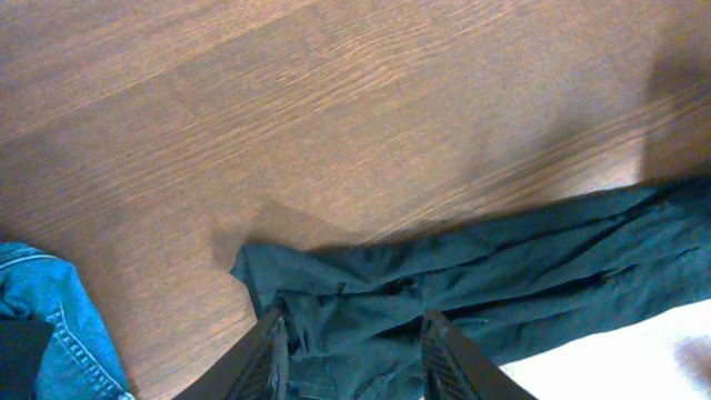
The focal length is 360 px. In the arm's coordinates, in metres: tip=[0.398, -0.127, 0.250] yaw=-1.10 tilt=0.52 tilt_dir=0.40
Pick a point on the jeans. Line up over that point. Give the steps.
Jeans: at (56, 322)
Spot straight below the gripper: (343, 252)
Offset right in the picture ≈ -0.252 m
Offset up in the picture ≈ -0.063 m
Picture right, in the arm's axes = (cos(yaw), sin(yaw)) = (cos(-1.10), sin(-1.10)) = (0.454, -0.891)
Picture up, in the arm's axes = (-sin(yaw), cos(yaw)) = (0.891, 0.454)
Move = offset right × picture right + offset up × picture up = -0.252 × (0.454, -0.891) + (-0.063) × (0.891, 0.454) = (-0.171, 0.196) m
Target = tip + move = (0.398, -0.127) + (-0.171, 0.196) = (0.227, 0.069) m
Length of the move = √((-0.171)² + 0.196²) = 0.260 m
Lined up already (within 0.02 m)? 0.260 ≥ 0.02, so no
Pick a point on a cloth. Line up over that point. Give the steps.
Cloth: at (478, 277)
Spot straight below the gripper: (343, 252)
Offset right in the picture ≈ 0.130 m
Offset up in the picture ≈ -0.022 m
Picture right, in the arm's axes = (cos(yaw), sin(yaw)) = (cos(-1.10), sin(-1.10)) = (0.454, -0.891)
Picture up, in the arm's axes = (-sin(yaw), cos(yaw)) = (0.891, 0.454)
Move = offset right × picture right + offset up × picture up = 0.130 × (0.454, -0.891) + (-0.022) × (0.891, 0.454) = (0.039, -0.126) m
Target = tip + move = (0.398, -0.127) + (0.039, -0.126) = (0.437, -0.253) m
Length of the move = √(0.039² + (-0.126)²) = 0.132 m
Lined up already (within 0.02 m)? 0.132 ≥ 0.02, so no
